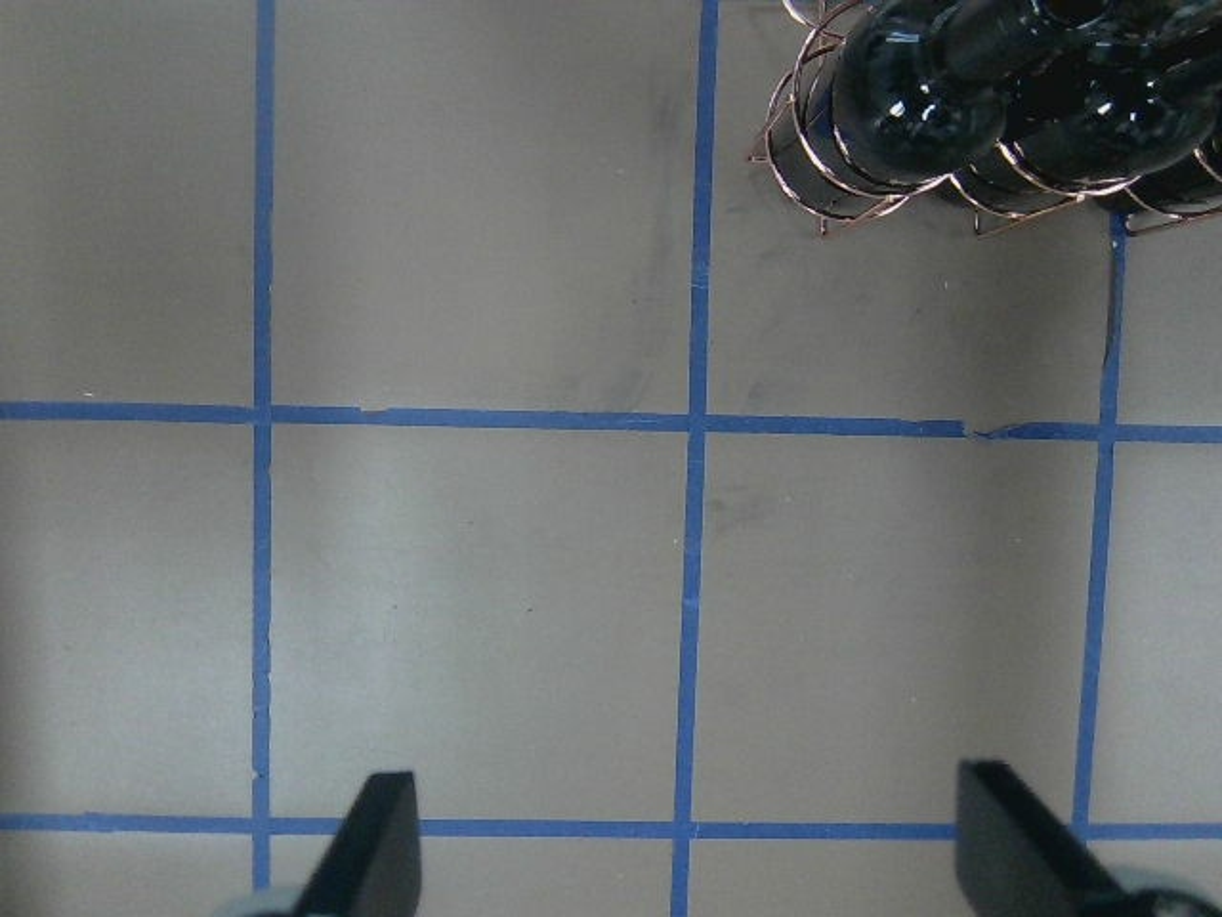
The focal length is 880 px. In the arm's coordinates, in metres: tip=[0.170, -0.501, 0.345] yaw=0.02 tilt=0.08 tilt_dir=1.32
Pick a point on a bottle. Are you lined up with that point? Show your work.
Bottle: at (909, 109)
Spot straight below the gripper: (626, 550)
Offset right in the picture ≈ 0.104 m
Offset up in the picture ≈ 0.185 m
Picture right, in the arm's axes = (cos(yaw), sin(yaw)) = (cos(0.02), sin(0.02)) = (1.000, 0.020)
Picture up, in the arm's axes = (-sin(yaw), cos(yaw)) = (-0.020, 1.000)
Move = offset right × picture right + offset up × picture up = 0.104 × (1.000, 0.020) + 0.185 × (-0.020, 1.000) = (0.100, 0.187) m
New position = tip + move = (0.170, -0.501) + (0.100, 0.187) = (0.270, -0.314) m
Length of the move = √(0.100² + 0.187²) = 0.212 m
Lined up (within 0.02 m)? 0.212 ≥ 0.02, so no
